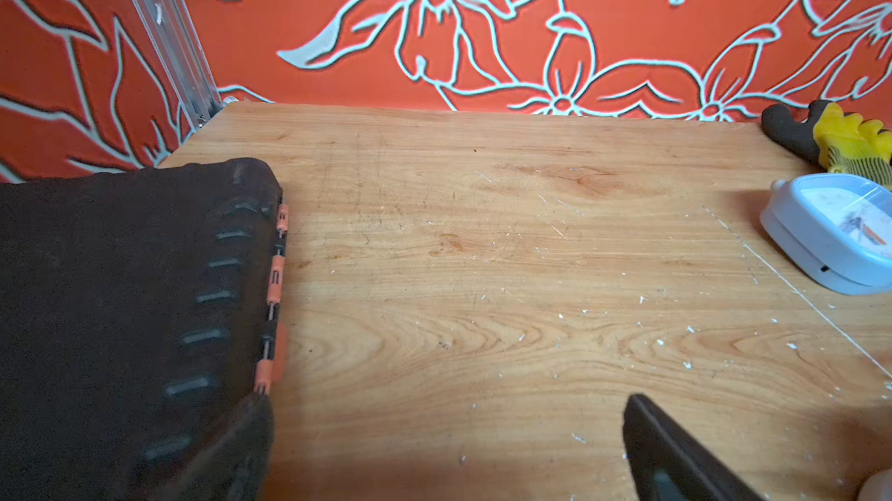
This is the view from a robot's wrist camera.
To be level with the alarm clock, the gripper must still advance 159 millimetres.
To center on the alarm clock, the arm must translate right.
